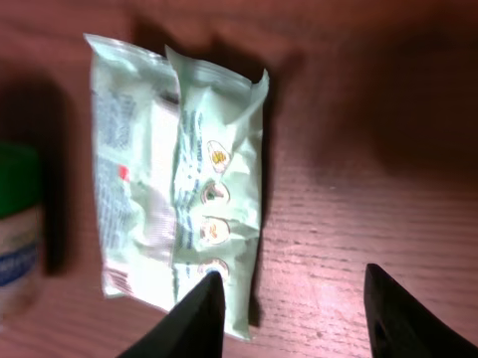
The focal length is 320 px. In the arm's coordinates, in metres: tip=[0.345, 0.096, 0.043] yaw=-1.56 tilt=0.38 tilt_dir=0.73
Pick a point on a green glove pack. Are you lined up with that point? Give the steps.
Green glove pack: at (177, 122)
Where the gripper would land: (316, 239)
Offset right in the image ≈ -0.047 m
Offset up in the image ≈ 0.051 m
Image right, in the arm's axes = (cos(yaw), sin(yaw)) = (cos(-1.56), sin(-1.56)) = (0.011, -1.000)
Image up, in the arm's axes = (-sin(yaw), cos(yaw)) = (1.000, 0.011)
Move = offset right × image right + offset up × image up = -0.047 × (0.011, -1.000) + 0.051 × (1.000, 0.011) = (0.050, 0.048) m
Goal = tip + move = (0.345, 0.096) + (0.050, 0.048) = (0.395, 0.144) m
Distance to move = √(0.050² + 0.048²) = 0.069 m
Lined up (within 0.02 m)? 0.069 ≥ 0.02, so no
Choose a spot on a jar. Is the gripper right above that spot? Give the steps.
Jar: at (5, 163)
Where the gripper would land: (316, 239)
Offset right in the image ≈ -0.136 m
Offset up in the image ≈ 0.032 m
Image right, in the arm's axes = (cos(yaw), sin(yaw)) = (cos(-1.56), sin(-1.56)) = (0.011, -1.000)
Image up, in the arm's axes = (-sin(yaw), cos(yaw)) = (1.000, 0.011)
Move = offset right × image right + offset up × image up = -0.136 × (0.011, -1.000) + 0.032 × (1.000, 0.011) = (0.031, 0.136) m
Goal = tip + move = (0.345, 0.096) + (0.031, 0.136) = (0.376, 0.232) m
Distance to move = √(0.031² + 0.136²) = 0.139 m
Lined up (within 0.02 m)? 0.139 ≥ 0.02, so no
